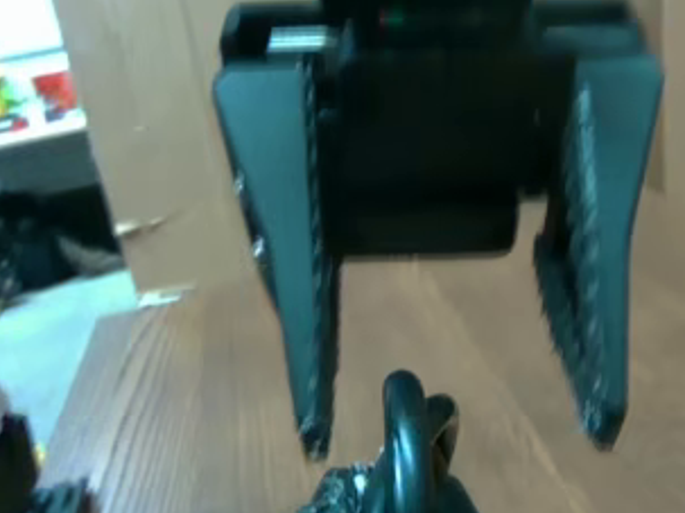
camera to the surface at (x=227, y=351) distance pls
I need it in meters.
0.838
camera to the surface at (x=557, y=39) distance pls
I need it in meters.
0.165
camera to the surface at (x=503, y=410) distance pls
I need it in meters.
0.628
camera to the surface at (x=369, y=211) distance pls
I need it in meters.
0.196
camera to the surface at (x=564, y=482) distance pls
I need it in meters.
0.529
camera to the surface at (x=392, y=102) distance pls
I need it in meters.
0.174
